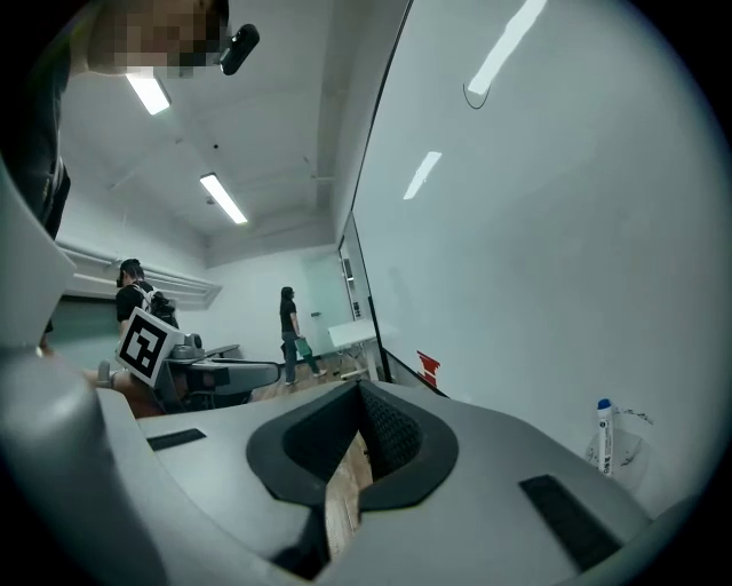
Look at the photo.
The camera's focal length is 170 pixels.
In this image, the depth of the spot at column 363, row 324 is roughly 2.140 metres.
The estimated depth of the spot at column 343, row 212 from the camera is 2.604 metres.
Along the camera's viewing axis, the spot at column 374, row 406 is 0.085 metres out.
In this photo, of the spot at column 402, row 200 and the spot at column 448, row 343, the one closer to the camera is the spot at column 448, row 343.
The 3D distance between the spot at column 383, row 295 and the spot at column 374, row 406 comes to 0.698 metres.
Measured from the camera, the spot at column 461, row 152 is 0.203 metres away.
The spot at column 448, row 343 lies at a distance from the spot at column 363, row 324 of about 1.810 metres.
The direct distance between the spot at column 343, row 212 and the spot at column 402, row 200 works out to 2.460 metres.
